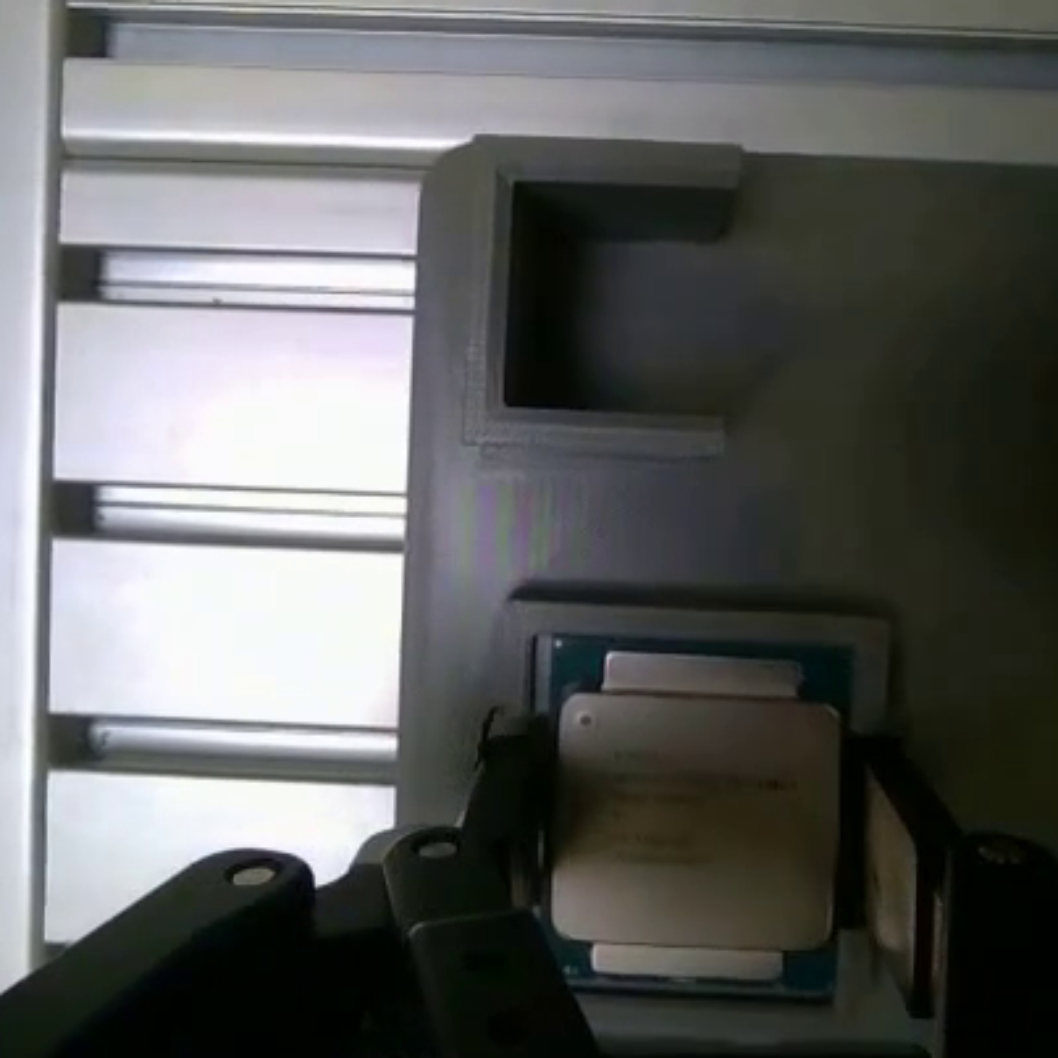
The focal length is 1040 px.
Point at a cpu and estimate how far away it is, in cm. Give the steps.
Pixel: (699, 809)
Edges: (681, 991), (697, 616)
Apparent size = √((697 - 681)² + (991 - 616)²) = 375 px
Real size ≈ 5.8 cm
Depth = focal length × real size / apparent size = 1040 × 5.8 / 375 = 16.1 cm
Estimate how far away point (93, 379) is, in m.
0.172
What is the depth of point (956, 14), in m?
0.168
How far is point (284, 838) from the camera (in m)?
0.175
